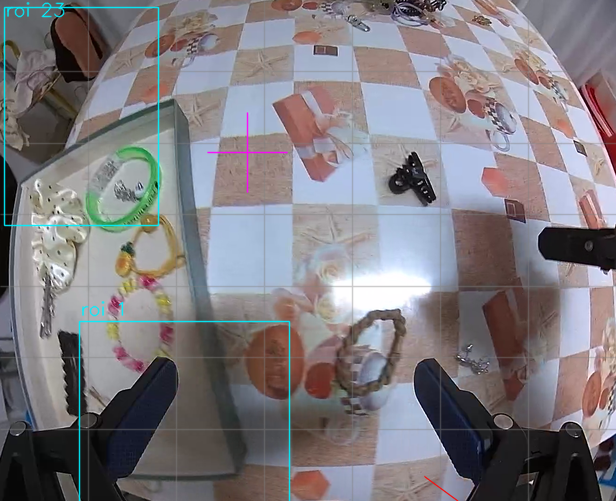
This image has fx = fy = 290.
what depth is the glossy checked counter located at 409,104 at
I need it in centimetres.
The camera is 23.6 centimeters from the glossy checked counter located at 409,104.

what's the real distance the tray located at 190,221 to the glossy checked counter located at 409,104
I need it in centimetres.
I'd say 21.8 centimeters.

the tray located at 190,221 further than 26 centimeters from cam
Nope

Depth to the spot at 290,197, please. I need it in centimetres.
It's about 21.4 centimeters away.

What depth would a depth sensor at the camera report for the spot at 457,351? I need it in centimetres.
18.6 centimeters, roughly.

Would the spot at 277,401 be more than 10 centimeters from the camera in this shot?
Yep

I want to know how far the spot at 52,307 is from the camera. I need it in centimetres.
18.6 centimeters from the camera.

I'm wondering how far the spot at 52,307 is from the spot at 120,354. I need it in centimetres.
Looks like 9.8 centimeters.

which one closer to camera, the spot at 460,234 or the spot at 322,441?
I'd say the spot at 322,441.

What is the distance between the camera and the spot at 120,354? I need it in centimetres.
It's 18.0 centimeters away.

